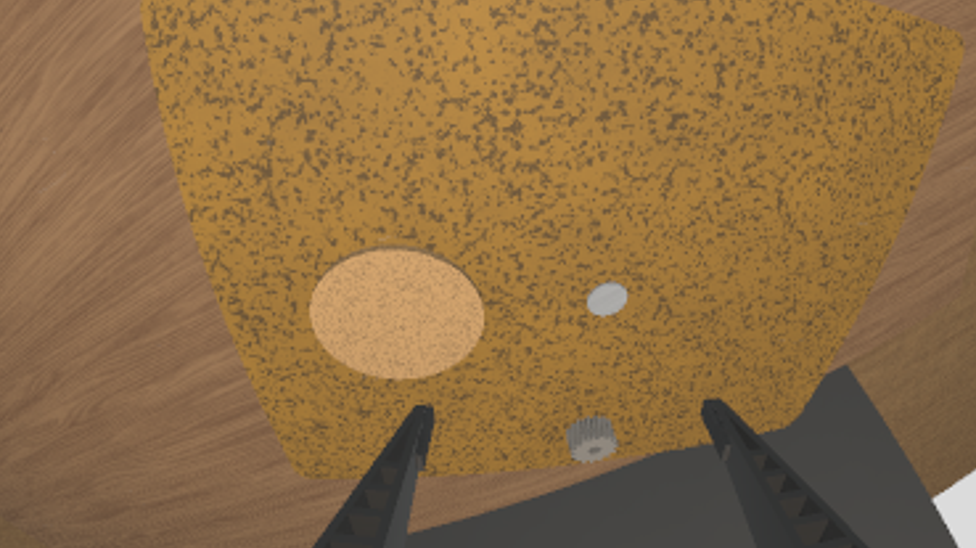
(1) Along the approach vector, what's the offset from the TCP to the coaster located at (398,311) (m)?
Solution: Around 0.112 m forward.
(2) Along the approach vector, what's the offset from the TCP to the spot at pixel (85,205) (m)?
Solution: Around 0.076 m forward.
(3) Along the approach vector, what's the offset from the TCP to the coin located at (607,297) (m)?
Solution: Around 0.130 m forward.
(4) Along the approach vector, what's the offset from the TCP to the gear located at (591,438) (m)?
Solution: Around 0.145 m forward.
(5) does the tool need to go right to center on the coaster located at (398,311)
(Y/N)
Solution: N.
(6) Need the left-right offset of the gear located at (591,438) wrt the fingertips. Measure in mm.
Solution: Should be 30 mm right.
